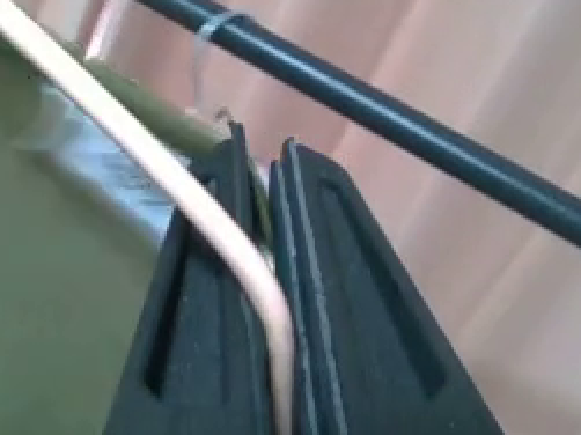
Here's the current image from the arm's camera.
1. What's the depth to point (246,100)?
It's 0.684 metres away.
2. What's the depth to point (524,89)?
It's 0.616 metres away.
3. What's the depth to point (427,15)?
It's 0.612 metres away.
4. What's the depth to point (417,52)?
It's 0.624 metres away.
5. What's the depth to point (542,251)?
It's 0.675 metres away.
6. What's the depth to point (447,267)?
It's 0.696 metres away.
